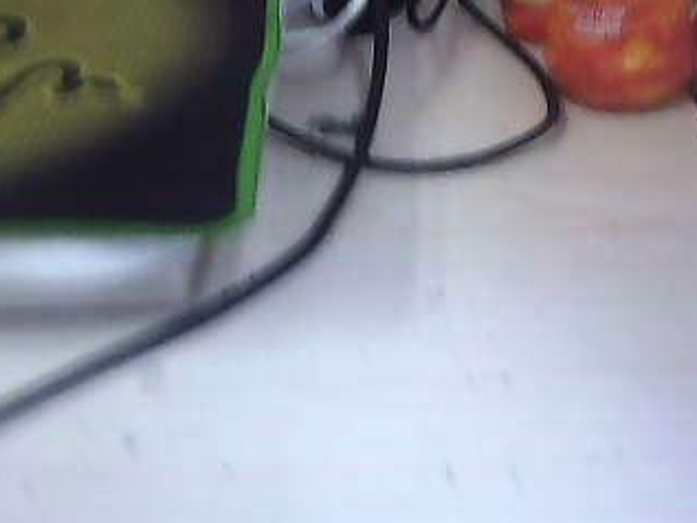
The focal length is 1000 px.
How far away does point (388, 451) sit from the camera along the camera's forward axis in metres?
0.296

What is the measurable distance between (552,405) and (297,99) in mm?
220

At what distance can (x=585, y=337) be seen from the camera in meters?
0.327

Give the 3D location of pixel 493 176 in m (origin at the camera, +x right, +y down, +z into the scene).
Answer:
(0.059, -0.035, 0.407)

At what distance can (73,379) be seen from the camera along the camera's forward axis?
1.075ft

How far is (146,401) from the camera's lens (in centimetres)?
31.8

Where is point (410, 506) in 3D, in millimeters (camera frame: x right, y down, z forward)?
(17, 68, 279)

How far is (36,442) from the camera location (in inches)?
12.10

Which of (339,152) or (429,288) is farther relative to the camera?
(339,152)

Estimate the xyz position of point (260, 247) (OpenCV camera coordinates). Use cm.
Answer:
(-3.3, -0.5, 37.9)

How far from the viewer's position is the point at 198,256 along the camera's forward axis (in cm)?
37.6

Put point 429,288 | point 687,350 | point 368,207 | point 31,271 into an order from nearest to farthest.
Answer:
point 31,271
point 687,350
point 429,288
point 368,207

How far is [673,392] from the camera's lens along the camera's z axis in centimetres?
30.6

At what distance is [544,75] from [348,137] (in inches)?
3.94

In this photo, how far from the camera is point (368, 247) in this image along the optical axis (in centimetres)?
37.5

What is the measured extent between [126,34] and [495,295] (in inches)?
6.53

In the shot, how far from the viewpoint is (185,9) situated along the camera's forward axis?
0.381 meters

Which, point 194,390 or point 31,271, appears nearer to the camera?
point 31,271

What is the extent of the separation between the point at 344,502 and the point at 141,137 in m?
0.128

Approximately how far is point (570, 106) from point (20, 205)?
0.836 ft

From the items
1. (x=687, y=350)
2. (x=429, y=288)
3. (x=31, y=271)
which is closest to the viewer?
(x=31, y=271)

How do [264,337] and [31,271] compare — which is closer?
[31,271]

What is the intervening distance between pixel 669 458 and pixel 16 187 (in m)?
0.205
